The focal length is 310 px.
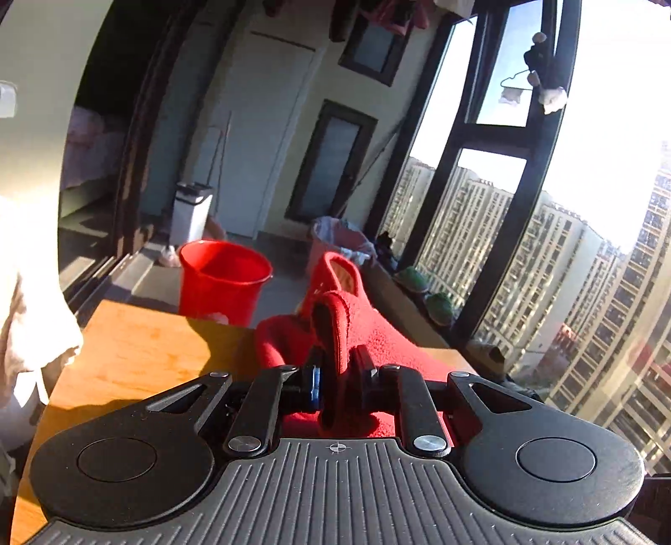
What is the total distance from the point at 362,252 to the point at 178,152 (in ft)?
4.692

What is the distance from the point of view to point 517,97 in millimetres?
1027

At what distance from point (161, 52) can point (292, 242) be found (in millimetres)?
1667

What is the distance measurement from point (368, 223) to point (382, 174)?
1.334 feet

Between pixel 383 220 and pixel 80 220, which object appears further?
pixel 383 220

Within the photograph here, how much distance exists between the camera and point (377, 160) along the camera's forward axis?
228.6 centimetres

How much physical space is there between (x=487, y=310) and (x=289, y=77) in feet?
6.272

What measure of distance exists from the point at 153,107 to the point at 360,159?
157.1 centimetres

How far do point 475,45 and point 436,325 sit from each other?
1639 mm

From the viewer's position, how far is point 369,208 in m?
2.443

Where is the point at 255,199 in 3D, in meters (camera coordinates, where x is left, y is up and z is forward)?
(0.581, 0.549, 2.183)

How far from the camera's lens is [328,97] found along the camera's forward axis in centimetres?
200.5

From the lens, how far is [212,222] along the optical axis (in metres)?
1.924

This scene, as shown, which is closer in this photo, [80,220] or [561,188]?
[561,188]

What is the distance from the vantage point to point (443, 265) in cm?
163.4

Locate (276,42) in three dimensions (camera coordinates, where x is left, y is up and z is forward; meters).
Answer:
(0.408, 1.621, 1.718)

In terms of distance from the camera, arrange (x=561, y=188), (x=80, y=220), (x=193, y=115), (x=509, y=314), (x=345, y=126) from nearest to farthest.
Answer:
1. (x=561, y=188)
2. (x=509, y=314)
3. (x=80, y=220)
4. (x=193, y=115)
5. (x=345, y=126)

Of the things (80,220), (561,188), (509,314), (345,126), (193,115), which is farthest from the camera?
(345,126)

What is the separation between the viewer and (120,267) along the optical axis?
3.922ft

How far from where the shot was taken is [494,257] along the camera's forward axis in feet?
4.020

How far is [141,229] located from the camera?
4.663 ft

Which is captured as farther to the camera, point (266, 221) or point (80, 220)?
point (266, 221)

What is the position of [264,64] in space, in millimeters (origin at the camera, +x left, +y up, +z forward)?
(490, 1450, 1775)
